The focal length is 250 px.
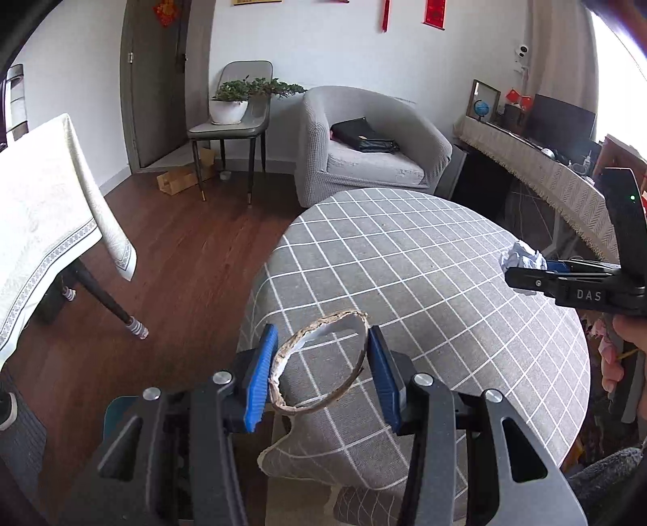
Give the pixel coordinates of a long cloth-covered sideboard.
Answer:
(537, 165)

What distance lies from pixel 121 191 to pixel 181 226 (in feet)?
3.210

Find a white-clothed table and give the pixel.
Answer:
(44,226)

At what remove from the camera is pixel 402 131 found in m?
1.176

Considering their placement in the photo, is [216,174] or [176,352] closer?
[176,352]

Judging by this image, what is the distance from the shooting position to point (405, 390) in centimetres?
7.2

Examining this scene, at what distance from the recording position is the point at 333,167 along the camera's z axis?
1006 mm

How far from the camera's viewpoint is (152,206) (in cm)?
126.4

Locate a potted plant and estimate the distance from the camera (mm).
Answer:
(233,101), 1041 mm

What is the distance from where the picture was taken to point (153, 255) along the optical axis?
0.953m

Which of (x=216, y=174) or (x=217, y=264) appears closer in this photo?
(x=217, y=264)

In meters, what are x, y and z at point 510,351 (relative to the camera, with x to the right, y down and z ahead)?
(0.200, 0.088, 0.195)

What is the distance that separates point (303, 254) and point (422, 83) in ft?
5.369

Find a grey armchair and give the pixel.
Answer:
[374, 167]

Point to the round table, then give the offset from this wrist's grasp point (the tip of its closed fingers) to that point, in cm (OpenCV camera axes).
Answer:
(404,259), offset (9.9, -4.5, 15.3)

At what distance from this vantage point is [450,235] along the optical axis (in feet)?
1.122

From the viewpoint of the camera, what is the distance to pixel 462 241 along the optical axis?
1.099ft

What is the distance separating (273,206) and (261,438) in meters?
1.138

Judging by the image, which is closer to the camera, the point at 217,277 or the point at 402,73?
the point at 217,277

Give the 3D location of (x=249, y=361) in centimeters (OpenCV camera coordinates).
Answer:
(-2.7, 3.6, 8.8)

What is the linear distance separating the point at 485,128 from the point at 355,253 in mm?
1457

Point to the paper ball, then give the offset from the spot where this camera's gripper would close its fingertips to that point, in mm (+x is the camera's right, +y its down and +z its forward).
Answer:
(521,259), offset (180, -43, 38)

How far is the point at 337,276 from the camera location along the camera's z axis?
0.819 ft
